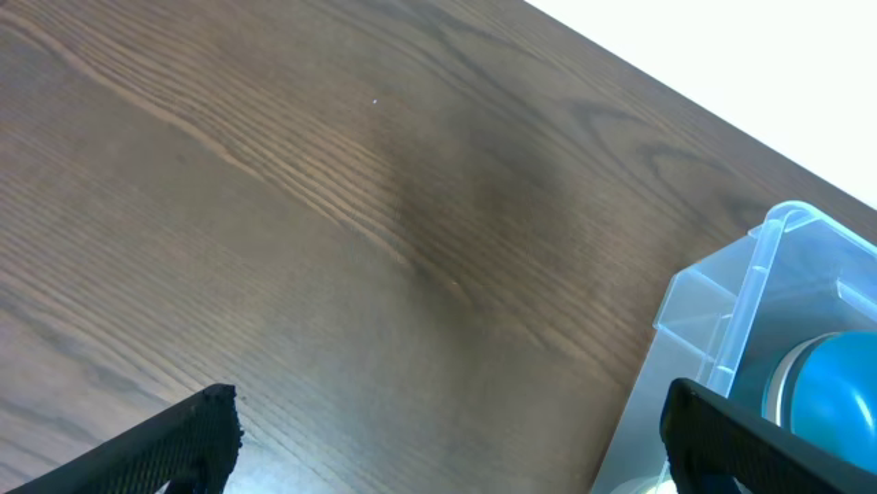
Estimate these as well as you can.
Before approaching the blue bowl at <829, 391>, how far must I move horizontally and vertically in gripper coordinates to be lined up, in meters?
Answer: Right: 0.295 m and down: 0.172 m.
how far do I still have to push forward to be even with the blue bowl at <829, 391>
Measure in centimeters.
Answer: 18.2 cm.
